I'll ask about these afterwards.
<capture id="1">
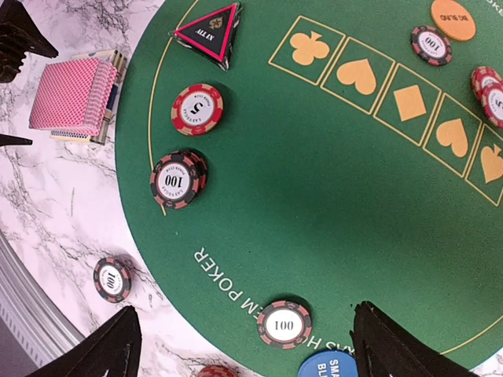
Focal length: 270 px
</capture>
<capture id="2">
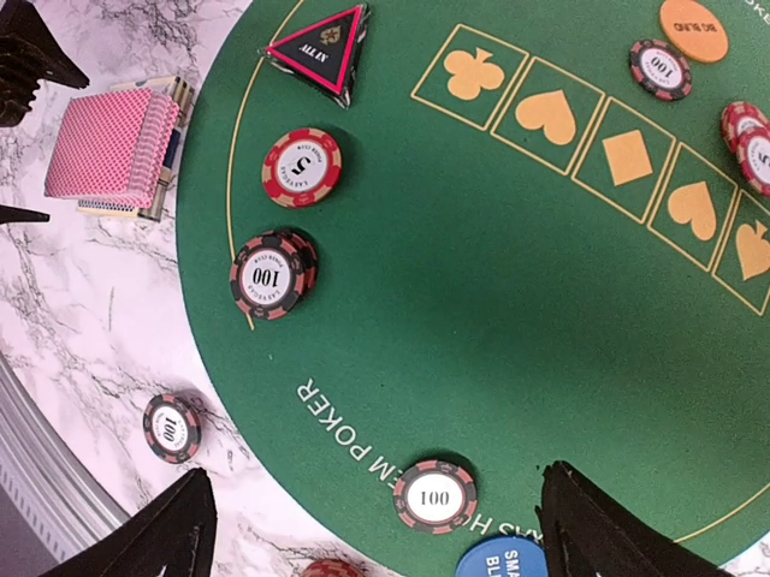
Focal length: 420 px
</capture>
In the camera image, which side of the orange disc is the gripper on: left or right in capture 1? left
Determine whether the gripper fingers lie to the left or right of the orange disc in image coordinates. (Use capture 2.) left
